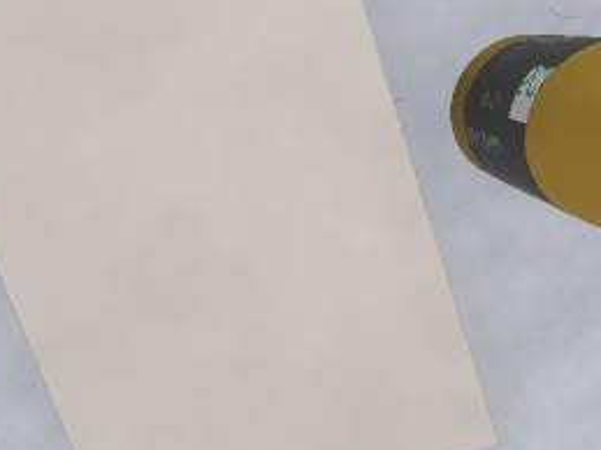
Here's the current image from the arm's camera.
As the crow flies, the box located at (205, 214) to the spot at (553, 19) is 14.3 centimetres.
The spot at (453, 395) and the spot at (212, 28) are 15.5 centimetres apart.
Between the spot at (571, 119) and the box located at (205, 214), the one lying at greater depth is the box located at (205, 214).
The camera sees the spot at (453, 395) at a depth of 32.7 centimetres.
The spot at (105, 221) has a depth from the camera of 29.4 centimetres.
